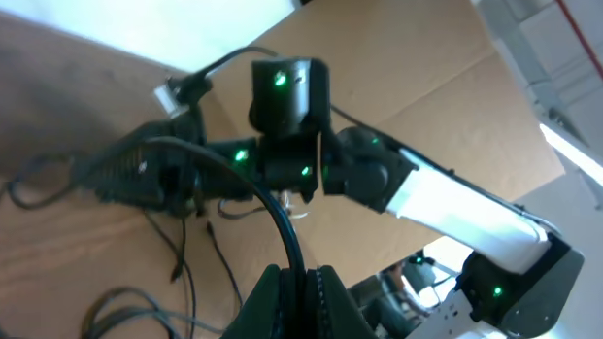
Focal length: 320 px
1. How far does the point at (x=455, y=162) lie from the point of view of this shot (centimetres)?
92.4 cm
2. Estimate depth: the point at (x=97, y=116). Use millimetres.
489 mm
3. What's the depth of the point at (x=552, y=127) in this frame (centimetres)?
286.8 cm
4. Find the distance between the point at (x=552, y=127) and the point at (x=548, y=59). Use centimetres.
61.7 cm
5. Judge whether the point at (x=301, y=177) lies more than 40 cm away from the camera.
no
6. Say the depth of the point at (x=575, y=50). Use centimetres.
262.4 cm
